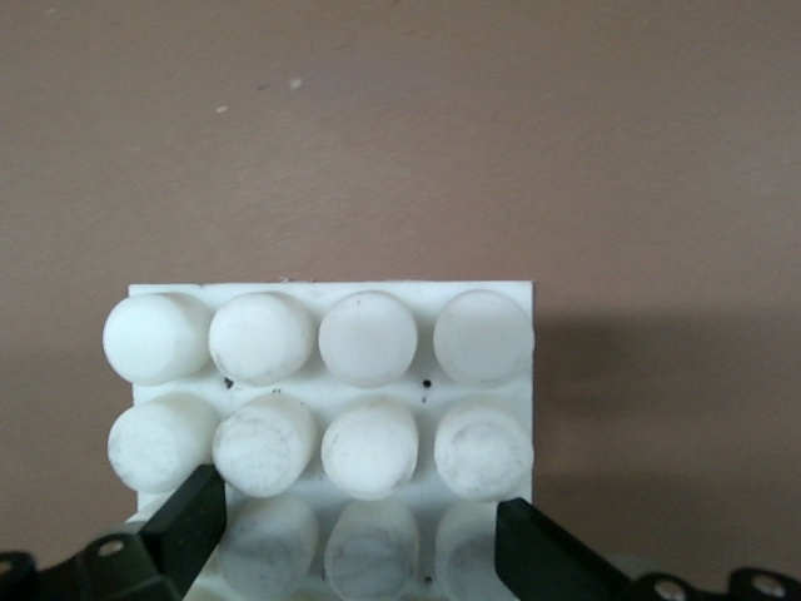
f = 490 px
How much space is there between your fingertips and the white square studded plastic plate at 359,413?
2.0 in.
